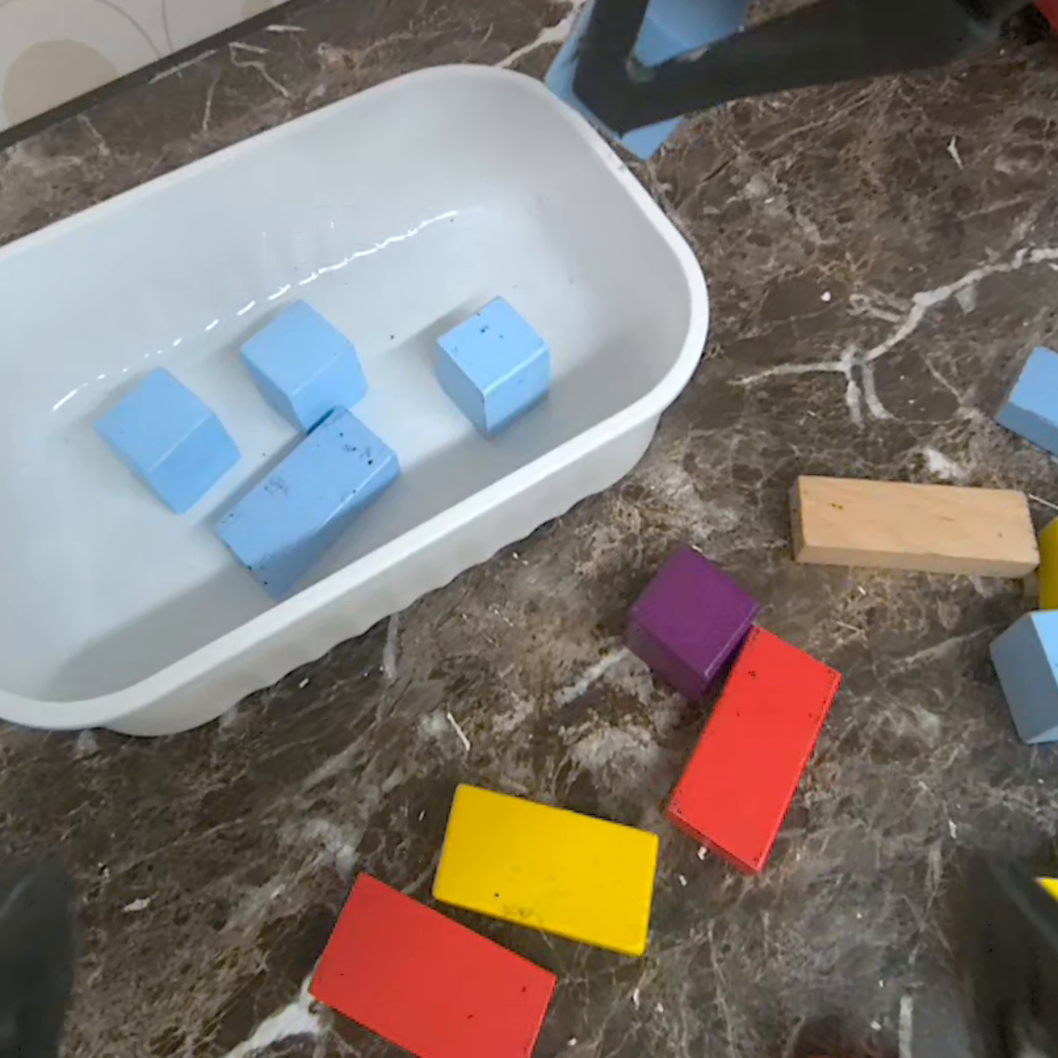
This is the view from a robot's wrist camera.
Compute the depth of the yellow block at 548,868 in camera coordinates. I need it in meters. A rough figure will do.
The yellow block at 548,868 has a depth from the camera of 0.25m.
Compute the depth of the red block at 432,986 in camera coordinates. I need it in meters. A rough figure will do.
The red block at 432,986 has a depth from the camera of 0.23m.
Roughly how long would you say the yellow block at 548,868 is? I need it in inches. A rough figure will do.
The maximum extent of the yellow block at 548,868 is roughly 2in.
